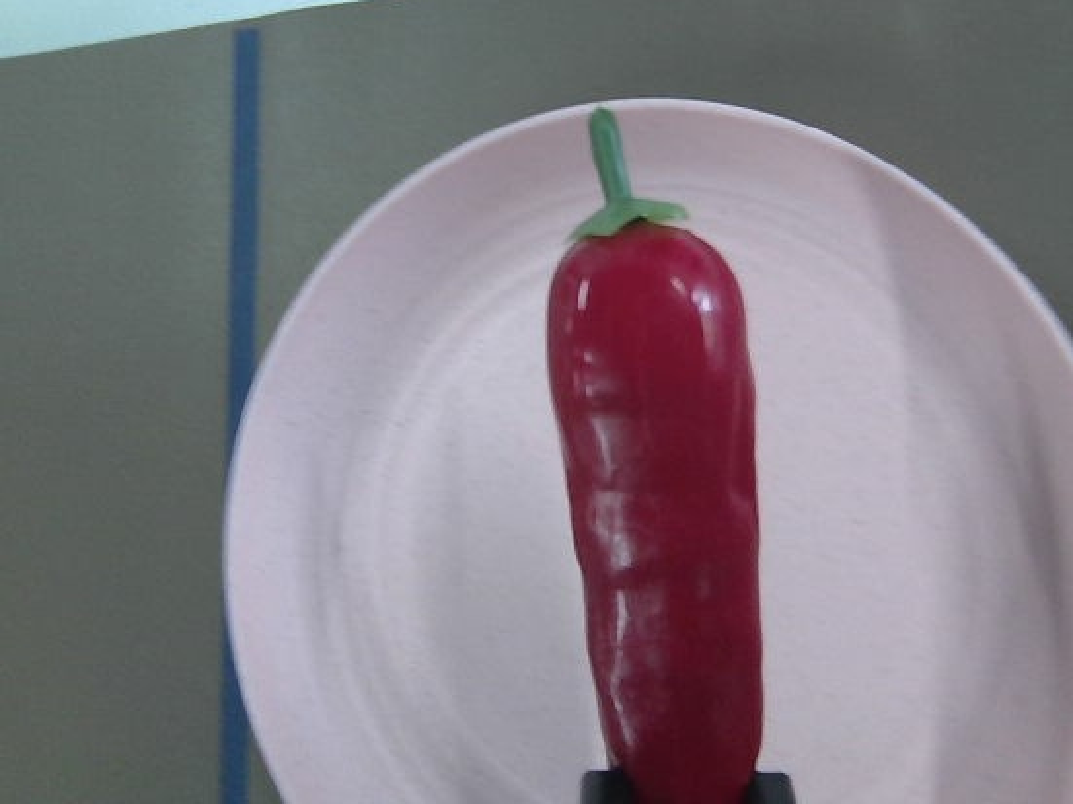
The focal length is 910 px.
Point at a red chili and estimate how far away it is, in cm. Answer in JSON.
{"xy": [651, 376], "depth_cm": 11.7}
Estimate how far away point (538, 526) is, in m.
0.246
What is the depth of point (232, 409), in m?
0.285
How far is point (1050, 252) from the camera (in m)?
0.229
